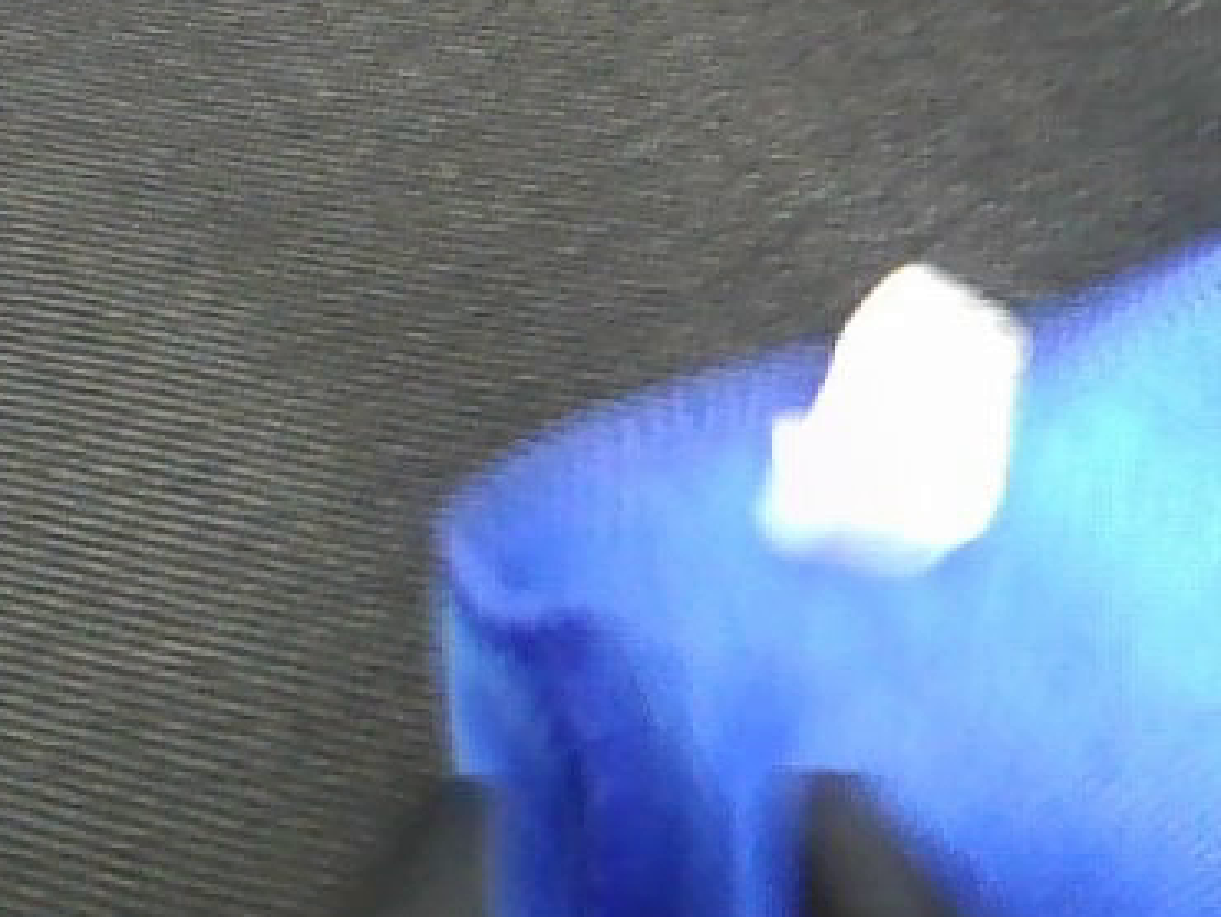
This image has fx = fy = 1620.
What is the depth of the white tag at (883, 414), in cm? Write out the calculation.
Actual span ≈ 2.1 cm
Edges: (813, 399), (1009, 441)
Span in the image = √((1009 − 813)² + (441 − 399)²) = 200 px
Depth = focal length × actual span ÷ span in the image = 1620 × 2.1 ÷ 200 = 17.0 cm
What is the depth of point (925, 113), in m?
0.22
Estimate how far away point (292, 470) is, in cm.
20.7
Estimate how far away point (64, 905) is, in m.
0.18
